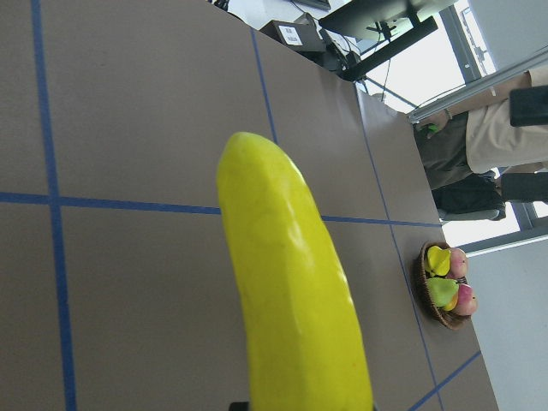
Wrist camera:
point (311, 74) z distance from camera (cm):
87.1
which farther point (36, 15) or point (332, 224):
point (332, 224)
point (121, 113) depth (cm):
48.1
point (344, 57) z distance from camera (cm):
113.0
